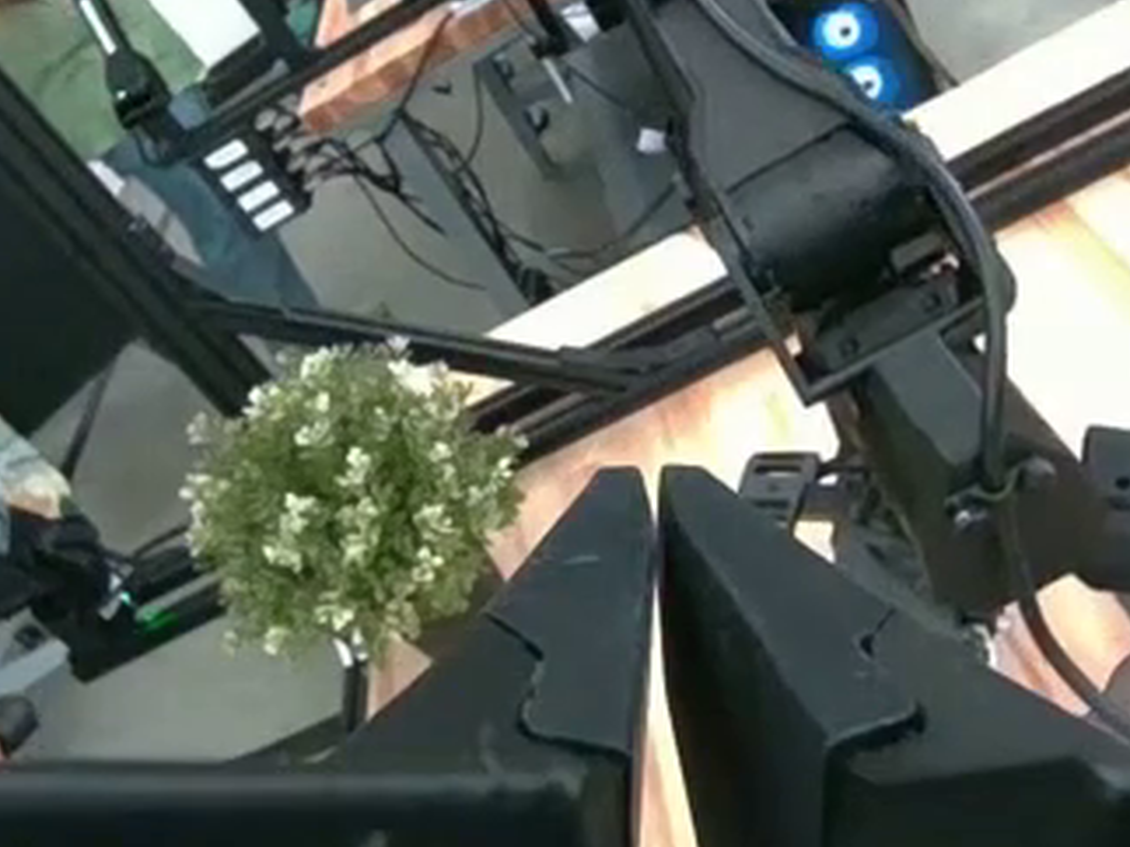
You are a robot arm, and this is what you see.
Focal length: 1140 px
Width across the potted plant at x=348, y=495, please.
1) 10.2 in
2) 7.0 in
2) 7.0 in
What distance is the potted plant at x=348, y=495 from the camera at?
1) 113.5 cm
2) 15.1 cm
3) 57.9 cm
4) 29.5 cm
3) 57.9 cm
